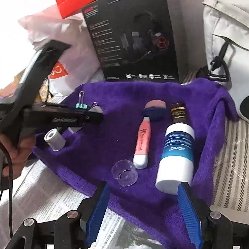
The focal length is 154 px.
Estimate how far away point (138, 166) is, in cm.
18.3
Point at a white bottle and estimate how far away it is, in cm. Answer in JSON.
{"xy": [177, 155], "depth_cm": 14.6}
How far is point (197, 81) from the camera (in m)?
0.233
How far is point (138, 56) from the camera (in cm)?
30.1
